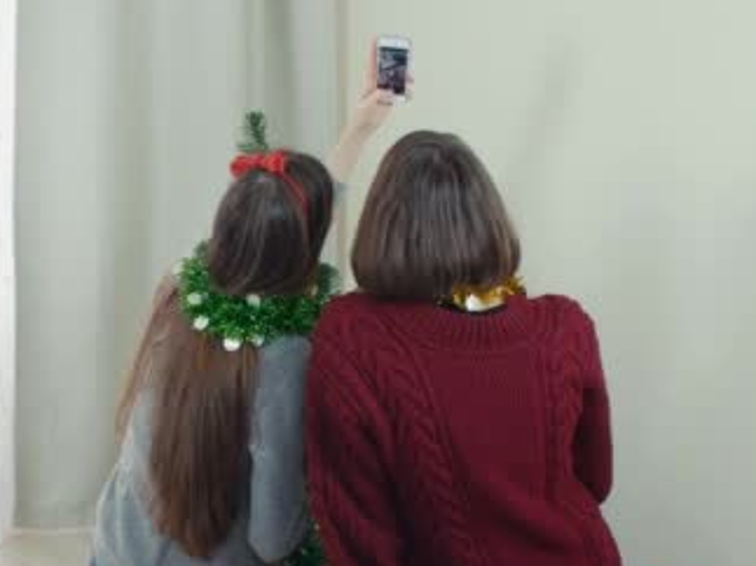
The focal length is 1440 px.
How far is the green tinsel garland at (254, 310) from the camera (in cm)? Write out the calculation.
Edge pixels: (175, 274), (327, 300)
True span ≈ 21.1 cm
Span in the image = sqrt((327 - 175)^2 + (300 - 274)^2) = 154 px
Depth = focal length * true span / span in the image = 1440 * 21.1 / 154 = 197.3 cm
